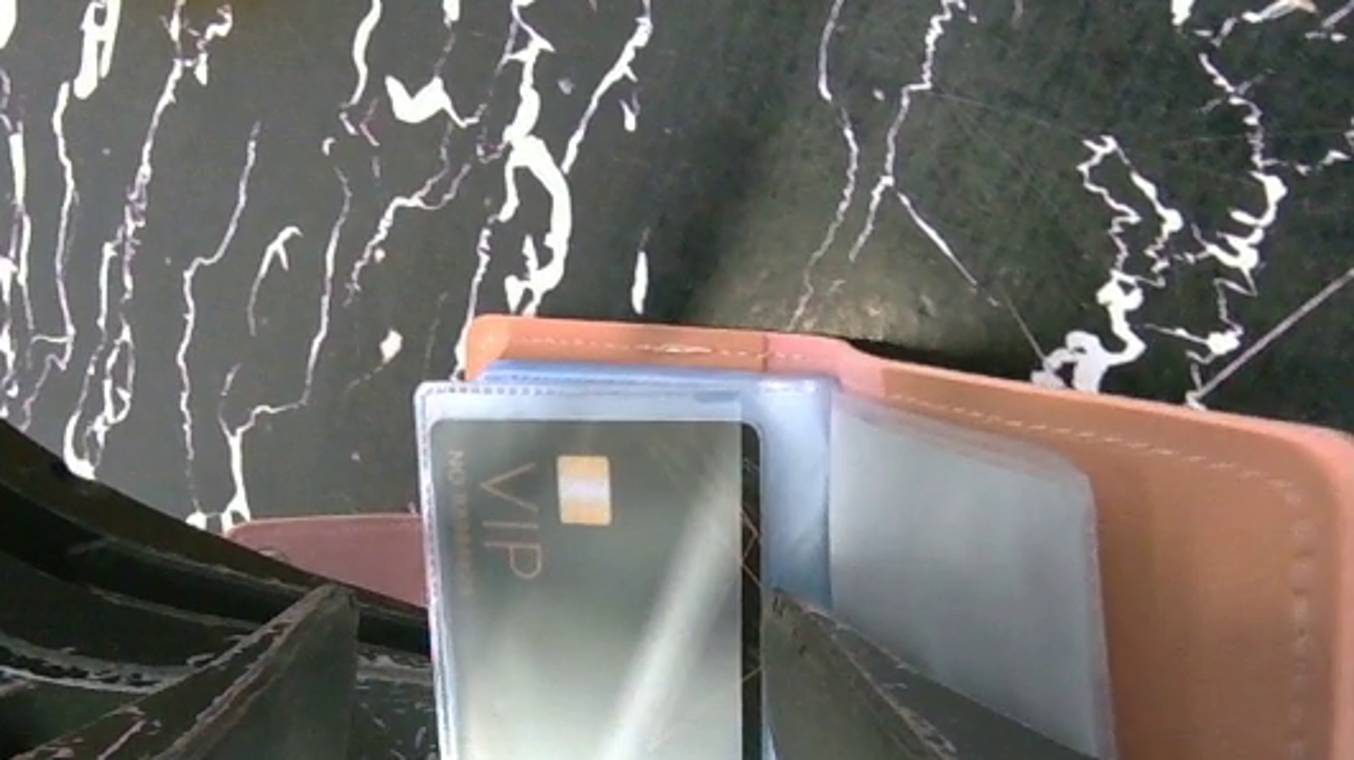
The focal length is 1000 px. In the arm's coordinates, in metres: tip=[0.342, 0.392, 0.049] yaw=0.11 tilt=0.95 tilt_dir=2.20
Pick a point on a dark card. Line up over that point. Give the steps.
Dark card: at (595, 544)
Going straight down, the gripper lands at: (615, 606)
Error right in the picture ≈ -0.003 m
Error up in the picture ≈ 0.009 m
Picture right, in the arm's axes = (cos(yaw), sin(yaw)) = (cos(0.11), sin(0.11)) = (0.994, 0.110)
Picture up, in the arm's axes = (-sin(yaw), cos(yaw)) = (-0.110, 0.994)
Move = error right × picture right + error up × picture up = -0.003 × (0.994, 0.110) + 0.009 × (-0.110, 0.994) = (-0.004, 0.009) m
Target = tip + move = (0.342, 0.392) + (-0.004, 0.009) = (0.338, 0.401) m
Distance to move = √((-0.004)² + 0.009²) = 0.010 m
Lined up to begin with (within 0.02 m)? 0.010 < 0.02, so yes
